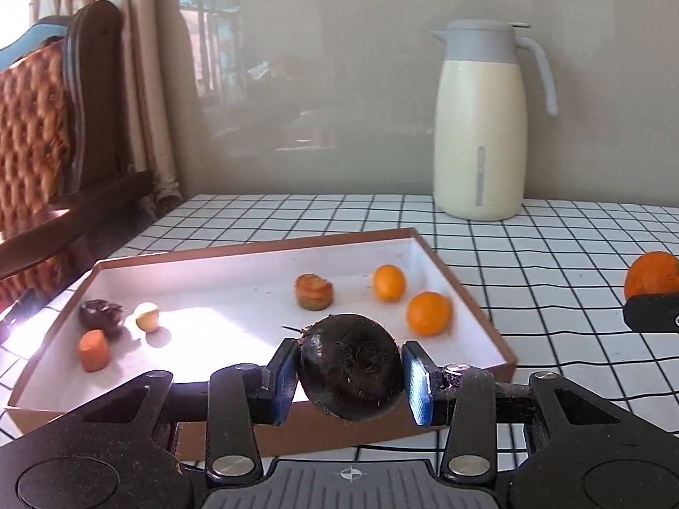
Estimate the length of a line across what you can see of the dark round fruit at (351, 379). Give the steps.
Physical size: about 3.8 cm
Opposite edges: (337, 314), (360, 420)
Apparent size = sqrt((360 - 337)^2 + (420 - 314)^2) = 108 px
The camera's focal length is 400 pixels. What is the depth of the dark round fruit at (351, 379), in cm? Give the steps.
Depth = focal length * physical size / apparent size = 400 * 3.8 / 108 = 14.1 cm
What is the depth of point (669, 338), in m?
0.27
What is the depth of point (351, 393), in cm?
12.7
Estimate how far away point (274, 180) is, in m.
0.70
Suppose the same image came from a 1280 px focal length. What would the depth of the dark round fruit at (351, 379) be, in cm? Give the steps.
Depth = focal length * physical size / apparent size = 1280 * 3.8 / 108 = 45.0 cm
